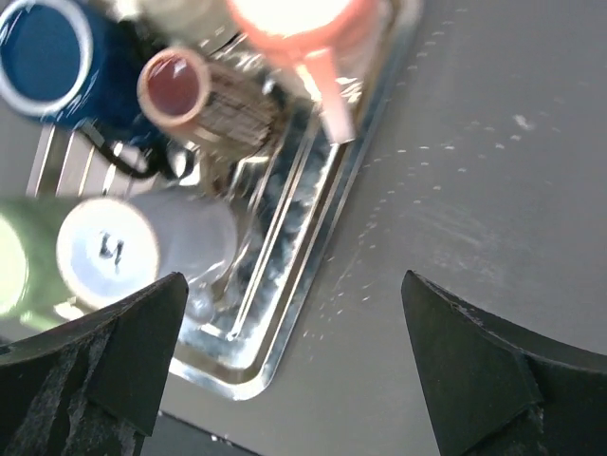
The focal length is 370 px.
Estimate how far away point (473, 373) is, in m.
0.090
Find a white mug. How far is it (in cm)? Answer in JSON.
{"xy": [119, 246], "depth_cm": 22.0}
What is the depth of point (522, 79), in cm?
24.9
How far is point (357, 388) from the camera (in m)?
0.290
